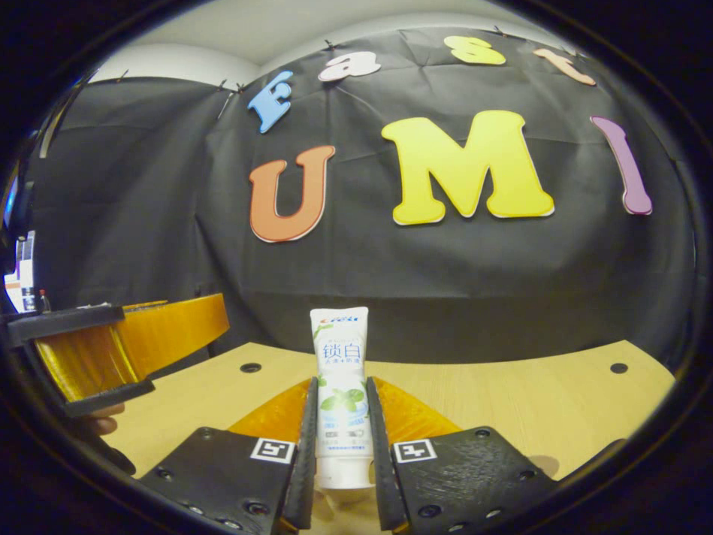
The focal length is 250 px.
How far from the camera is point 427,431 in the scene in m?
0.07

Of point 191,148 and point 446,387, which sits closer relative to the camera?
point 446,387

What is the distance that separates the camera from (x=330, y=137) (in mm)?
573

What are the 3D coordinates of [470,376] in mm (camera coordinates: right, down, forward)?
(229, 243, 391)

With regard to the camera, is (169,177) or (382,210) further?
(169,177)

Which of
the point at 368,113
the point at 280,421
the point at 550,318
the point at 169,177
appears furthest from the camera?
the point at 169,177

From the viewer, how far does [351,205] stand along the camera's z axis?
21.10 inches

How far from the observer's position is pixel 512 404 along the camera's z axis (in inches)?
10.48

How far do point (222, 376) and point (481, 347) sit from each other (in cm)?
56.0

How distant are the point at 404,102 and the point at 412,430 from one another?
69.9 centimetres

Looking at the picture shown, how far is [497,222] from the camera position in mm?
399

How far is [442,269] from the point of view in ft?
1.48

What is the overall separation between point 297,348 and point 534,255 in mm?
610

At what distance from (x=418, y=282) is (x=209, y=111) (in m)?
1.23

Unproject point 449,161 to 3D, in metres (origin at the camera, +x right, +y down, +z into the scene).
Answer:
(0.199, -0.256, 0.437)

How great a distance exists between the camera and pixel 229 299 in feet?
2.25

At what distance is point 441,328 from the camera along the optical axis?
45.6 centimetres

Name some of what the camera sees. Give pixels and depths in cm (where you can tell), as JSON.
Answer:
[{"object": "light wooden desktop", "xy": [541, 402]}, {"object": "white plastic toothpaste tube", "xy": [341, 394], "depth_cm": 11.1}]
